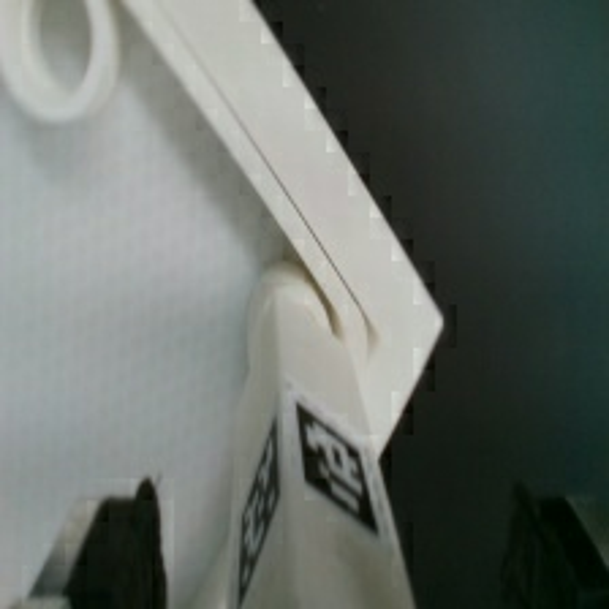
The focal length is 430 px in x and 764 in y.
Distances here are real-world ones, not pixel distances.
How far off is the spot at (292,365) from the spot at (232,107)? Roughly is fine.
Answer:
Around 6 cm, point to point.
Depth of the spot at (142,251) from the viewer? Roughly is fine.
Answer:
Somewhere near 18 cm.
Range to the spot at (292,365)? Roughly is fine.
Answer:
Maybe 13 cm.
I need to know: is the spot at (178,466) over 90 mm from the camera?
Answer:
yes
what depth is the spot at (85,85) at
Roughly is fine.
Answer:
The spot at (85,85) sits about 14 cm away.
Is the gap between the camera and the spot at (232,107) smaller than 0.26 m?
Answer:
yes
